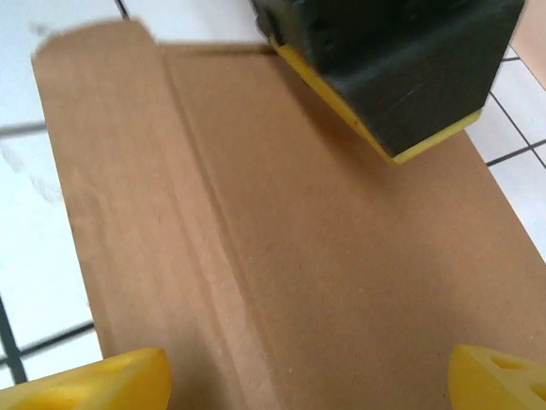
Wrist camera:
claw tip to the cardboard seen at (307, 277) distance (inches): 2.0
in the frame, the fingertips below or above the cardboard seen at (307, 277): below
